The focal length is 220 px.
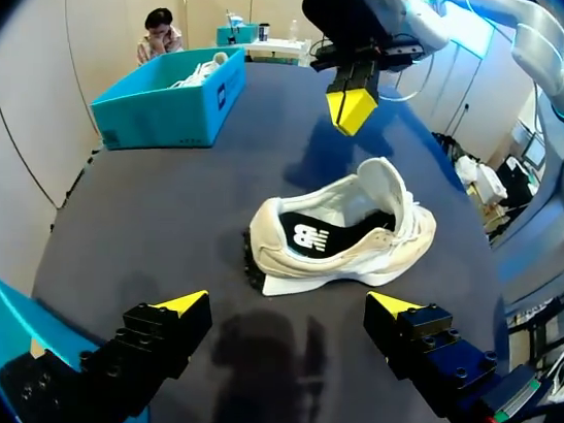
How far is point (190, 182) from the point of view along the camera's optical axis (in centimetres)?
36.2

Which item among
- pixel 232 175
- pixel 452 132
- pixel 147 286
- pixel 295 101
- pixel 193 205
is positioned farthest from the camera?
pixel 452 132

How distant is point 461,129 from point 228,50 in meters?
2.585

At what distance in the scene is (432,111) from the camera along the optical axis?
175.2 cm

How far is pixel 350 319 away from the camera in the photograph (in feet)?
0.813

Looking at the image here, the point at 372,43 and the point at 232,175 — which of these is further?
the point at 232,175

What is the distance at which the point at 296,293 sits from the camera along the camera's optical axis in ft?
0.873

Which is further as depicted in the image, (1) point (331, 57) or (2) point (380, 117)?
(2) point (380, 117)

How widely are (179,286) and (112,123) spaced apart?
1.289 ft

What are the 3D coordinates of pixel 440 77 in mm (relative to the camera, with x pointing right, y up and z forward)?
(1569, 1345, 1430)

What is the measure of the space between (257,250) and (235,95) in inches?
19.86

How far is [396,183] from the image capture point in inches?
7.20

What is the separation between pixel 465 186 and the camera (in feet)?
5.549

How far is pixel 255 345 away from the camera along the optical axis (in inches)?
8.78

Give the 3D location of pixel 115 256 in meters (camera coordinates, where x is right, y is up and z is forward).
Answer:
(-0.261, -0.069, 0.264)

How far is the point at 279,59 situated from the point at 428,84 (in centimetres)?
149.7

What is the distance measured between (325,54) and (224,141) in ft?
0.966

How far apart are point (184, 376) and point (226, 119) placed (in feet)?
1.706

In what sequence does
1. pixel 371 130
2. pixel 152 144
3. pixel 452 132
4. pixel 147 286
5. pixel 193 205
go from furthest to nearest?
pixel 452 132 → pixel 371 130 → pixel 152 144 → pixel 193 205 → pixel 147 286

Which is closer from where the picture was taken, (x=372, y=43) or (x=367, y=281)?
(x=372, y=43)

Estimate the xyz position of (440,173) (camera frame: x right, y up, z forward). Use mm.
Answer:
(411, 99, 451)

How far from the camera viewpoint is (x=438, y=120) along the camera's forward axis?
5.891 ft

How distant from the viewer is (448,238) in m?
0.332
